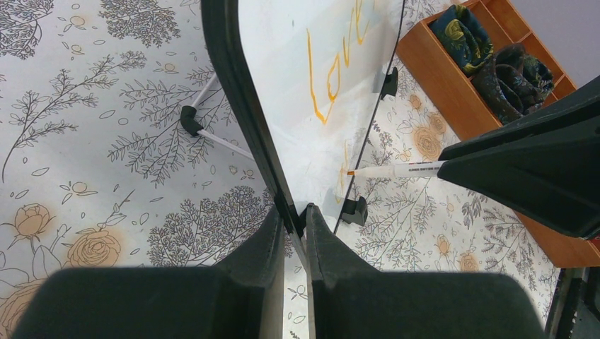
Operator: Out of the surface at x=318, y=174 and the surface at x=285, y=66, which is closer in?
1: the surface at x=285, y=66 2: the surface at x=318, y=174
Robot: 1
Operator: in the picture how much farther away the surface at x=42, y=50 is than the surface at x=245, y=80
1: 14.0 centimeters 2: 8.4 centimeters 3: 23.3 centimeters 4: 38.7 centimeters
Robot: 1
Operator: How much is the distance from the surface at x=245, y=80 to the surface at x=285, y=66?
1: 2.3 centimeters 2: 4.3 centimeters
Robot: 1
